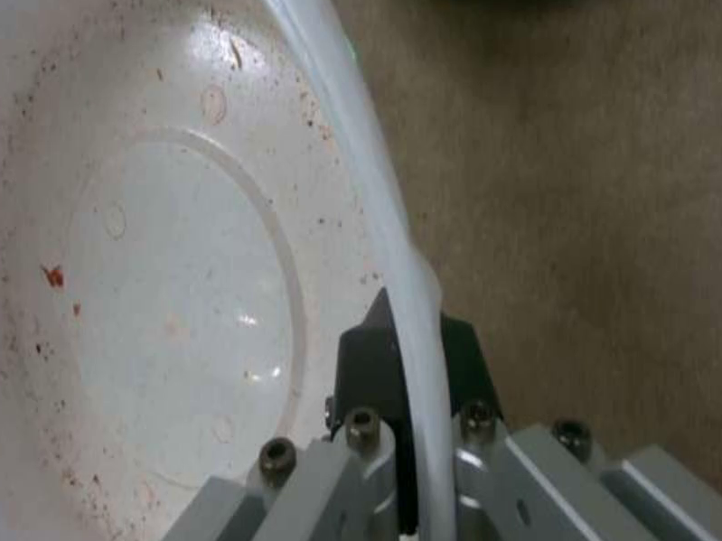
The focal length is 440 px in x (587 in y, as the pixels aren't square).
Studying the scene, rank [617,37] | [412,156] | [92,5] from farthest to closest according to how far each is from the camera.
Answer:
[412,156] → [617,37] → [92,5]

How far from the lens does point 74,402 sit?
199 mm

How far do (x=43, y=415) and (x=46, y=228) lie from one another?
0.063m

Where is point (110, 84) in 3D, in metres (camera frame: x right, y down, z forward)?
(-0.101, -0.056, 0.178)

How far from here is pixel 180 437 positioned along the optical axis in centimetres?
19.2

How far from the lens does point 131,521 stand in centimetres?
19.6

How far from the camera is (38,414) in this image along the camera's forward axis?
0.196 metres

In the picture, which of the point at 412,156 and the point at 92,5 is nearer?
the point at 92,5

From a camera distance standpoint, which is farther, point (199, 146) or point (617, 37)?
point (617, 37)

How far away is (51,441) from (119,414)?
1.24 inches

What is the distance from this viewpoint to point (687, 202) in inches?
24.72

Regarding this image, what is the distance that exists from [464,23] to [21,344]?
2.287 feet

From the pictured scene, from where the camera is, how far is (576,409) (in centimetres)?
72.1

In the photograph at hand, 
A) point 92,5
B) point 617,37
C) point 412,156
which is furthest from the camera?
point 412,156

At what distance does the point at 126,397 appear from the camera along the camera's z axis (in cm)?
19.7

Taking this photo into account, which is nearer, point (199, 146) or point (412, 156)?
point (199, 146)

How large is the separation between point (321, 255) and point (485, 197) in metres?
0.622

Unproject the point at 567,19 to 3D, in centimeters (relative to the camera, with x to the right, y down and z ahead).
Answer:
(31.1, -28.3, 66.1)

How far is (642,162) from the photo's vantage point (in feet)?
2.115

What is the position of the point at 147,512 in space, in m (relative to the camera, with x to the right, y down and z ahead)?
(-0.095, 0.081, 0.196)

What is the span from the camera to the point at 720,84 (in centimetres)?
59.8

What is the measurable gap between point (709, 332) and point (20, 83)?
800 mm

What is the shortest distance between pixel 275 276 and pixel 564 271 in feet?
2.098
